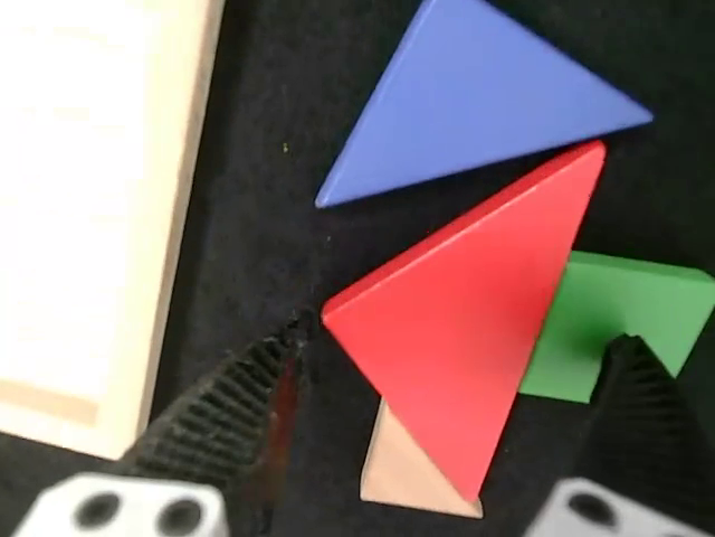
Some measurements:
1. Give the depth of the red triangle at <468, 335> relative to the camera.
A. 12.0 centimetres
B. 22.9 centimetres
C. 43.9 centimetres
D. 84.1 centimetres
A. 12.0 centimetres
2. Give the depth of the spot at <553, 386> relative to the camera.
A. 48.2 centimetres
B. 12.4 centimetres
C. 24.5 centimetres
B. 12.4 centimetres
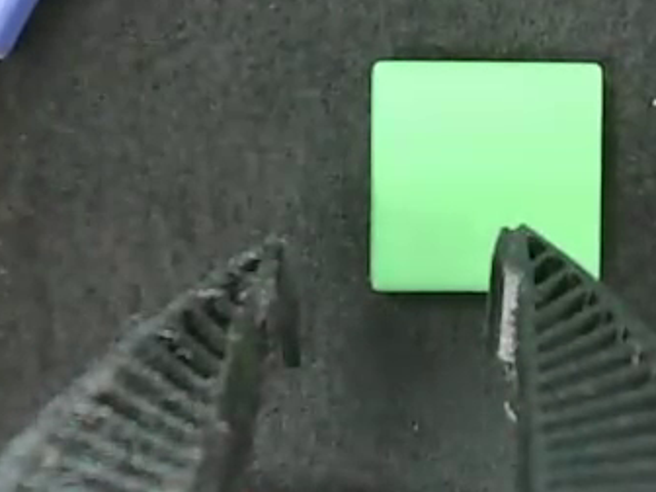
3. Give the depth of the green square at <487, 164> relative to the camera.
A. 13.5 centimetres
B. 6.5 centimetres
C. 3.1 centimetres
A. 13.5 centimetres
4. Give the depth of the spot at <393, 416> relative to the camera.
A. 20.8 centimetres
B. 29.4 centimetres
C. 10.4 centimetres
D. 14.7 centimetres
D. 14.7 centimetres
